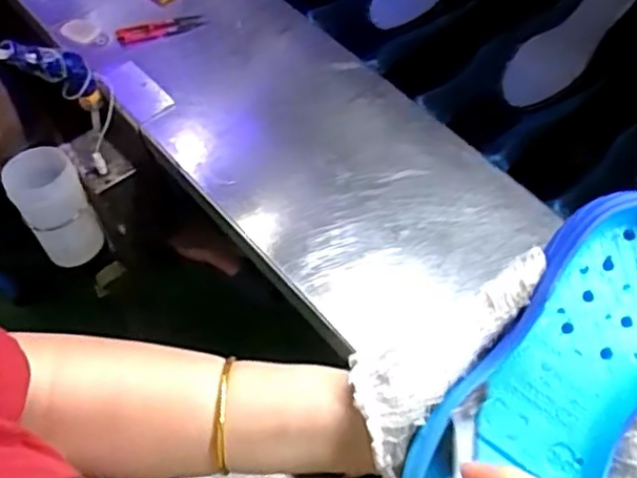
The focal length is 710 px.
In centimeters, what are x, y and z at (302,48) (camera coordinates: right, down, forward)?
(-1.9, -21.9, 80.2)

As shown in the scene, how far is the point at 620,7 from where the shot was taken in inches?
31.51

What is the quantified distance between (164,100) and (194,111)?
0.035 metres

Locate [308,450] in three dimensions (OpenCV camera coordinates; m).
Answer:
(-0.005, 0.107, 0.364)

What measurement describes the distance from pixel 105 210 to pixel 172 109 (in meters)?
0.147

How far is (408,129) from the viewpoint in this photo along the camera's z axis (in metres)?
0.732

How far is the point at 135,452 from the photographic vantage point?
37.0 centimetres

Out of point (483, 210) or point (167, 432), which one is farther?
point (483, 210)

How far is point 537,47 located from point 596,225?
535 mm

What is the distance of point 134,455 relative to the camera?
37.1cm

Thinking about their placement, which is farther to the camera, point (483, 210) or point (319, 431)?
point (483, 210)

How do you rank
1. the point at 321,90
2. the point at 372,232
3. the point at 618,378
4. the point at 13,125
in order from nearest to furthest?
the point at 618,378 → the point at 372,232 → the point at 321,90 → the point at 13,125

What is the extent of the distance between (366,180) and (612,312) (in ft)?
1.198

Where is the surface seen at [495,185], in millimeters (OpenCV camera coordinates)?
(173, -52, 686)

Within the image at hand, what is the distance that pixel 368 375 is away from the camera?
0.357 m

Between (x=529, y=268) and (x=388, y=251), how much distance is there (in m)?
0.300

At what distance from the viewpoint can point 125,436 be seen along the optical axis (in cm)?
36.8

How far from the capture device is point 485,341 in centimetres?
35.3

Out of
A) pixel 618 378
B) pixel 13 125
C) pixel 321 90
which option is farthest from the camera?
pixel 13 125

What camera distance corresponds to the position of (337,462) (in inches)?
14.49

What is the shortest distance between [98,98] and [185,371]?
48.0cm

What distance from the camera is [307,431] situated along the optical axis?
362 millimetres

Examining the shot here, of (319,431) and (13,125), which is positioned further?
(13,125)
